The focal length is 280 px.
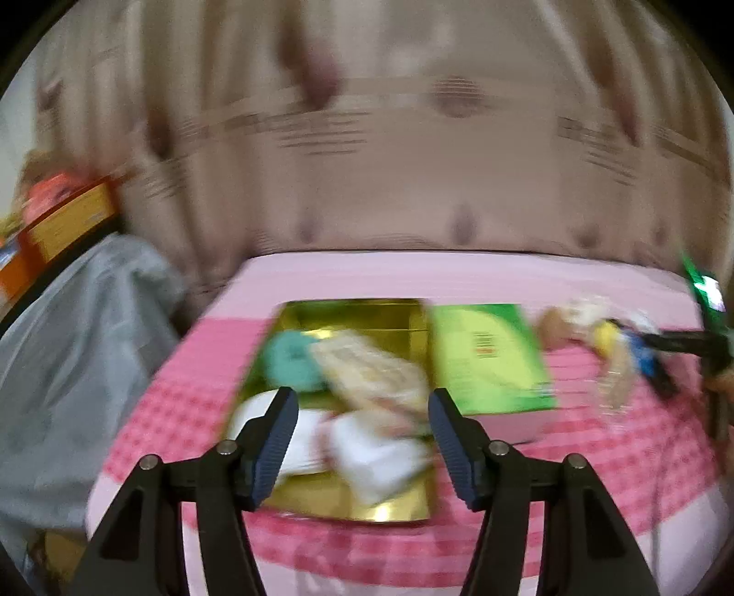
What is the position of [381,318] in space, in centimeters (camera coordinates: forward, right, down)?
(32.4, 2.3, 0.4)

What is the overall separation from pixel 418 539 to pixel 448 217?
0.468 meters

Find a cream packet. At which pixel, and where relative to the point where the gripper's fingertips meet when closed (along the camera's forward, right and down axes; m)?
[372,372], offset (0.098, 0.009, 0.012)

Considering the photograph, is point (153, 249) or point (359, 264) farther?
point (153, 249)

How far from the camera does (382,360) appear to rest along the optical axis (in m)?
0.236

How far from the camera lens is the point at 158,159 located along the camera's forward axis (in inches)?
14.67

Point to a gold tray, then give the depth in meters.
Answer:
(395,507), 0.177 meters

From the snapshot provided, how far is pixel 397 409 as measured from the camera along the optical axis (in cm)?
19.7

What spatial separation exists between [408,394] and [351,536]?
12.0 centimetres

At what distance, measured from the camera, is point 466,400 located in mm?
183

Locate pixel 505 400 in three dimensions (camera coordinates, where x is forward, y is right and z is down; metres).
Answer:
(0.177, 0.103, 0.061)

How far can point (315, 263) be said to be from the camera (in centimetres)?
49.9

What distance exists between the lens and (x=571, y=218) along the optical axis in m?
0.398

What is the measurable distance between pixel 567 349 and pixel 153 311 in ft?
3.045

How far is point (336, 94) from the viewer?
35.3 cm

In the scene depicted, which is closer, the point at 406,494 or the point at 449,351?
the point at 406,494

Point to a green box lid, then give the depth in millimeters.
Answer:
[486, 358], 207 millimeters

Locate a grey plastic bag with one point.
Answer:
(78, 344)

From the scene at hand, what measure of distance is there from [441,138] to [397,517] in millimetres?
497

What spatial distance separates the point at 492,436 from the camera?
7.51 inches

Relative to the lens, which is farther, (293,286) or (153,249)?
(153,249)
